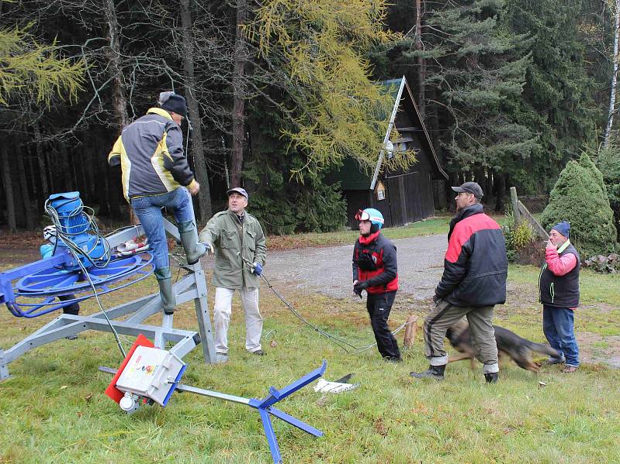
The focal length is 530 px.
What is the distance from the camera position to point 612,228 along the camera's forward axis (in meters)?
14.4

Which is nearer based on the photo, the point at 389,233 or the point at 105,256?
the point at 105,256

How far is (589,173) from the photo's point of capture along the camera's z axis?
14498 mm

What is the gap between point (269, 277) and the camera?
1298 cm

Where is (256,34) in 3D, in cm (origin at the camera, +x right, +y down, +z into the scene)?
(-175, -646, 1723)

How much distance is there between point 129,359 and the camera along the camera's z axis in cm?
393

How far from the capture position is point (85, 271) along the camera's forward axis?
4284 mm

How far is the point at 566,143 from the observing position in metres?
34.6

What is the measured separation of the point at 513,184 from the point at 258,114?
21.7 m

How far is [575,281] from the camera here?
6.23m

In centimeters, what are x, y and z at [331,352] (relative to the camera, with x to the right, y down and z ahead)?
(27, 153, 666)

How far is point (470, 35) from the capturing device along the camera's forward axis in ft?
97.0

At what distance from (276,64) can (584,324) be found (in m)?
14.3

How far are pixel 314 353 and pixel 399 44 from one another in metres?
28.4

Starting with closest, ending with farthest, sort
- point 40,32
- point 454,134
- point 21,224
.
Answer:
1. point 40,32
2. point 21,224
3. point 454,134

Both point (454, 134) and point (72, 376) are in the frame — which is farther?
point (454, 134)

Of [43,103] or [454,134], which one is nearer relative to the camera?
[43,103]

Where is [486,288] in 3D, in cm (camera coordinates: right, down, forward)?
(172, 55, 517)

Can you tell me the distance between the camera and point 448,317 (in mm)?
5454

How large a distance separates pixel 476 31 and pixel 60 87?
2350 centimetres

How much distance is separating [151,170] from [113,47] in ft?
42.9

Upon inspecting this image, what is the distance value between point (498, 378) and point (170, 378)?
363 centimetres

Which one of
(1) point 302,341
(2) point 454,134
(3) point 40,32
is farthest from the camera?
(2) point 454,134
